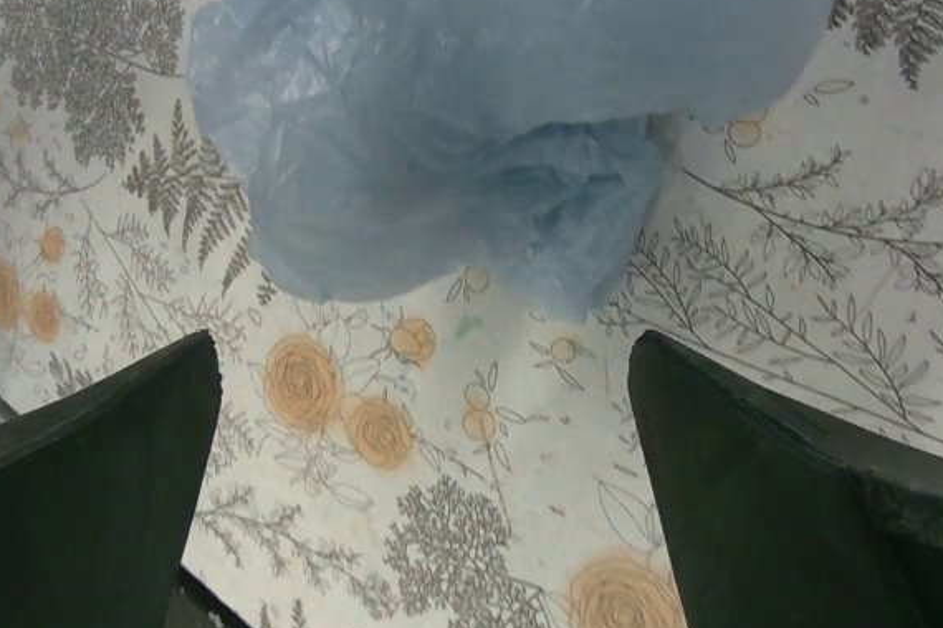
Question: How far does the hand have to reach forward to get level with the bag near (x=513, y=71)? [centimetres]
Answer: Projected onto the approach axis, the distance from the fingertips to the bag near (x=513, y=71) comes to 3 centimetres.

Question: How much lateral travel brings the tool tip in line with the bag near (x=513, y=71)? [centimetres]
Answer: Laterally, the bag near (x=513, y=71) lies away from the gripper tips by 2 centimetres to the right.

